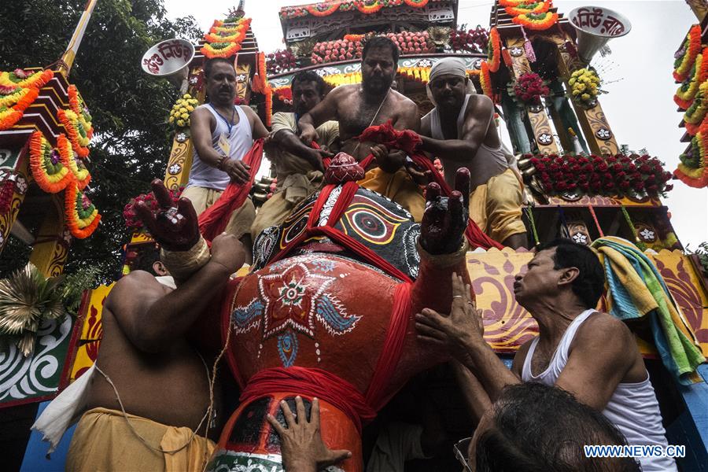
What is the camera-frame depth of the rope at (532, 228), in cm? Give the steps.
Edges: (526, 206), (536, 246)
Physical span across the view: about 38.9 cm
Span in pixels = sqrt((536 - 526)^2 + (246 - 206)^2) = 41 px
Focal length: about 550 px
Distance = focal length * physical span / span in pixels = 550 * 38.9 / 41 = 521.8 cm
